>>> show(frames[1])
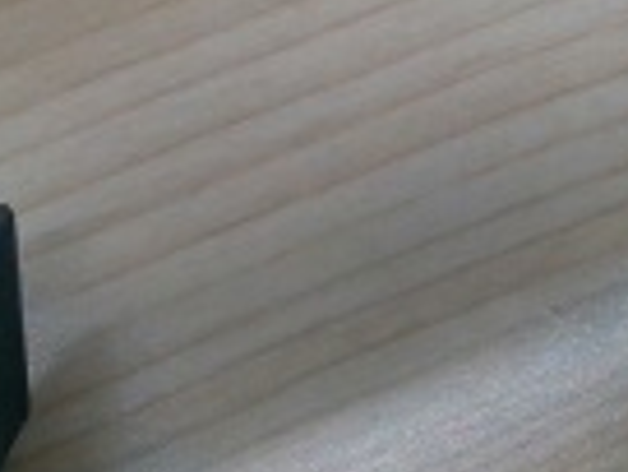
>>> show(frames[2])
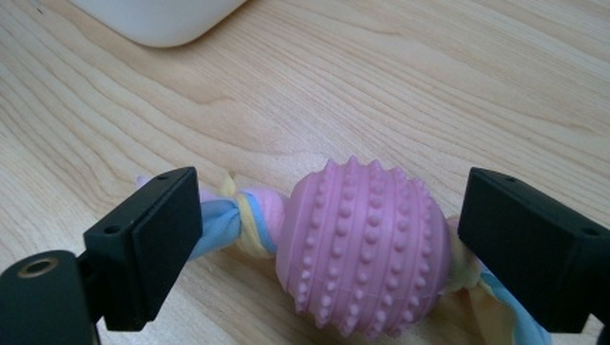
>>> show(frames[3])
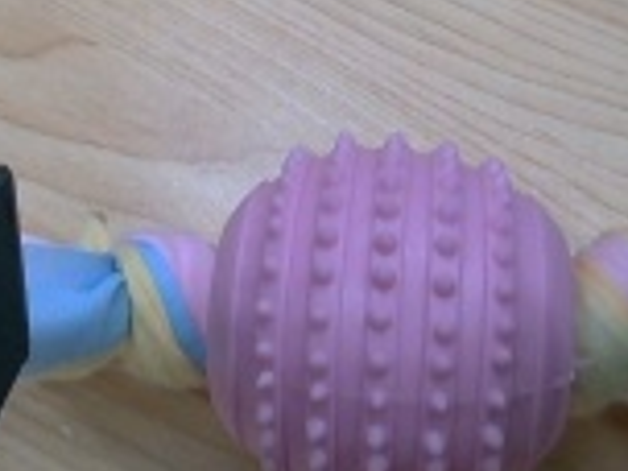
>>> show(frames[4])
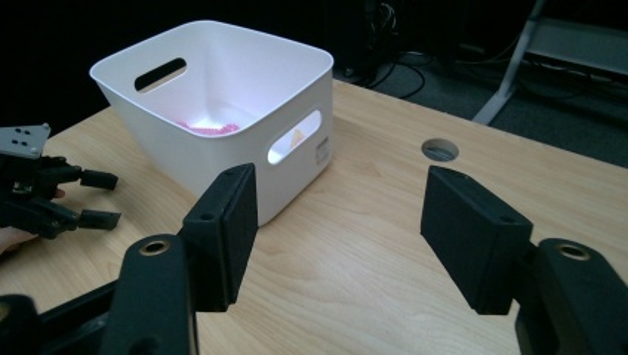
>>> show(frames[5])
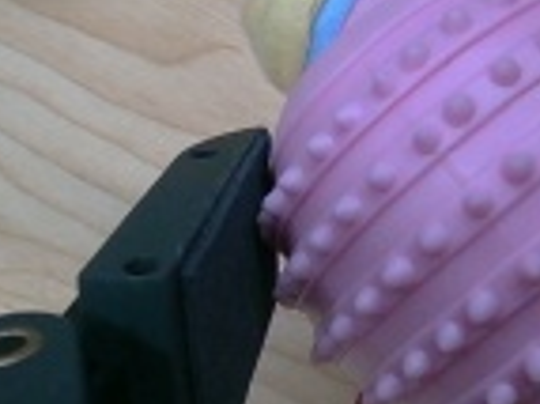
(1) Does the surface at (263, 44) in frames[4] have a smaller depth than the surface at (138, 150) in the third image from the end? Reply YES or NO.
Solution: NO
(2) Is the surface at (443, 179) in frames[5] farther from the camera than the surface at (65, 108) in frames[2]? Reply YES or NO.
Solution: NO
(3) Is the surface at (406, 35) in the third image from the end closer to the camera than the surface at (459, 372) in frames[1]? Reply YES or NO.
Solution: NO
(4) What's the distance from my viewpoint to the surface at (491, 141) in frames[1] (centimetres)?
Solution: 12.3 centimeters
